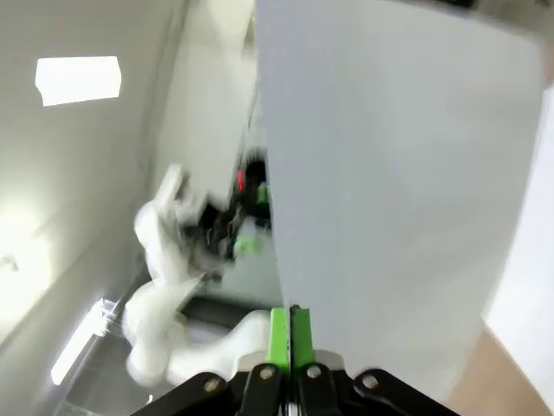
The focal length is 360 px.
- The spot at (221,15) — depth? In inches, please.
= 152.6
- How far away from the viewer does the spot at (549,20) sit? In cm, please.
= 126.3
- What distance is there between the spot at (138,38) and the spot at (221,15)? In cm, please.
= 121.9
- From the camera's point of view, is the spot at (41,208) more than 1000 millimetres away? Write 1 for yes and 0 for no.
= 1
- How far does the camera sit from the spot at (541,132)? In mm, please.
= 327
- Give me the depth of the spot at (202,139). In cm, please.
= 438.6
